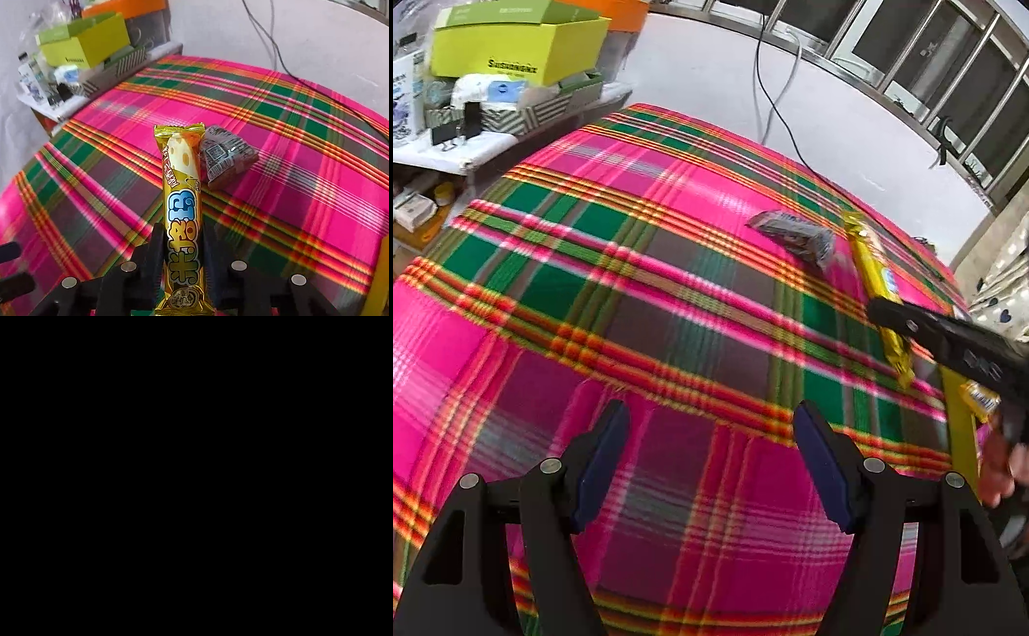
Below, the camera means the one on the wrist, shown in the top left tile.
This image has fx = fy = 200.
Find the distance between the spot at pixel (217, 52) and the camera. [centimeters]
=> Roughly 59.1 centimeters.
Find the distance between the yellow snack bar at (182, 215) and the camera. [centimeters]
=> Roughly 10.3 centimeters.
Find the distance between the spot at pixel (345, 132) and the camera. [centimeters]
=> Roughly 23.4 centimeters.
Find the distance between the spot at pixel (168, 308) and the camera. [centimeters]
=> Roughly 8.4 centimeters.
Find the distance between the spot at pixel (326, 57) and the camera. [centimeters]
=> Roughly 39.2 centimeters.
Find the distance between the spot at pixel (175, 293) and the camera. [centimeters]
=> Roughly 8.7 centimeters.
